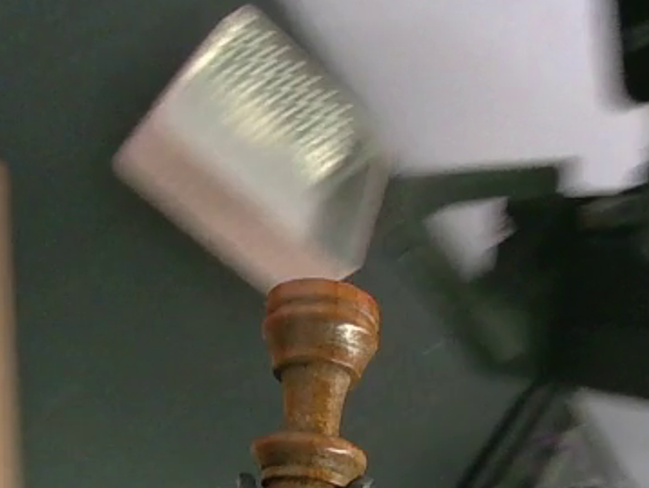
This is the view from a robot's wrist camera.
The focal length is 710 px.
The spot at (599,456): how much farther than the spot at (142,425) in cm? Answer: 36.0
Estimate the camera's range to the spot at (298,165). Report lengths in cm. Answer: 60.5
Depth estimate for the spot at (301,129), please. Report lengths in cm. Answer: 62.5
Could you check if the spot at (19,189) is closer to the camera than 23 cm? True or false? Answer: False
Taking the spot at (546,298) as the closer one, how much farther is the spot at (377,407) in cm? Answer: 32.9
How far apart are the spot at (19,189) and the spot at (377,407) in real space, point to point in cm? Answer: 29.6
